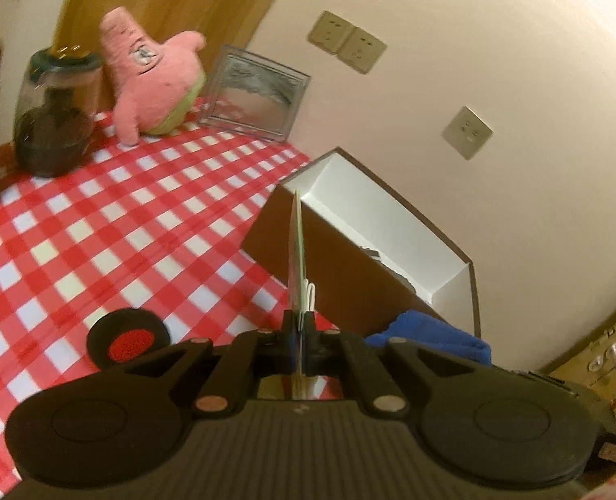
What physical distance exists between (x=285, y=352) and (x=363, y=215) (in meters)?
0.49

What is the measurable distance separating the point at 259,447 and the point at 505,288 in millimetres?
806

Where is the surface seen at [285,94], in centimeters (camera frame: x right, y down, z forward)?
(-4.8, -33.8, 59.7)

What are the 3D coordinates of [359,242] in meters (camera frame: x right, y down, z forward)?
(0.100, -0.015, 0.575)

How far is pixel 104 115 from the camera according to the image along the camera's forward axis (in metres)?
0.41

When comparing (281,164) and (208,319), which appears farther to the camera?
(281,164)

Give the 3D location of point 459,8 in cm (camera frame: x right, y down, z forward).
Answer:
(32.4, -50.5, 42.3)

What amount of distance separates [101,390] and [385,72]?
2.264ft

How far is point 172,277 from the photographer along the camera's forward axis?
31.7 cm

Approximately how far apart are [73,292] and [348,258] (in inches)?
11.89

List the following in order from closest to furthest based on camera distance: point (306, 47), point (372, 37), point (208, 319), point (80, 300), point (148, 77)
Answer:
point (80, 300)
point (208, 319)
point (148, 77)
point (372, 37)
point (306, 47)

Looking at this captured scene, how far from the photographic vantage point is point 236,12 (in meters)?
0.50

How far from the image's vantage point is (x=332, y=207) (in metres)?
0.59

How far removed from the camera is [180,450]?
43mm

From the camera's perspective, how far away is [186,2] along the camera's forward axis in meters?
0.37

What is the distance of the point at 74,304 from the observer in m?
0.23

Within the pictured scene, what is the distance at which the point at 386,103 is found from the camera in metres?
0.59

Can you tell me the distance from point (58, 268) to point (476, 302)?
0.56 meters

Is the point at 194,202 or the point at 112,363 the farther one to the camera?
the point at 194,202

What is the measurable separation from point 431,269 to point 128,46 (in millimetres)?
660

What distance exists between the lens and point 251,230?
379 mm

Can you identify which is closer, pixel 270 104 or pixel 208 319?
pixel 208 319

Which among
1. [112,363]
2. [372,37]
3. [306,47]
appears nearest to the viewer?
[112,363]
